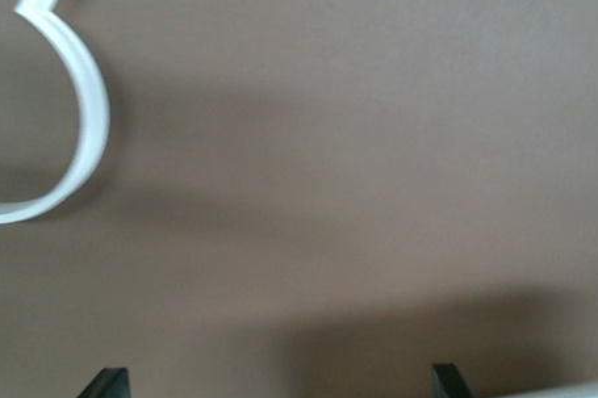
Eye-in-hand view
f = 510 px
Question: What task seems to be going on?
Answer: No clear task can be made out, as the gripper isn't visibly holding anything and faces a mostly bare surface.

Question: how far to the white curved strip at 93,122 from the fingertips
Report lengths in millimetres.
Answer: 251

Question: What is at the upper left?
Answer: It is a white curved strip, shaped like part of a ring, cut off by the edge of the picture.

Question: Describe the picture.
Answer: A plain brownish-grey surface with soft shadows fills the view, with part of a white curved strip at the upper left, two dark gripper tips at the bottom edge and a sliver of something pale at the lower right.

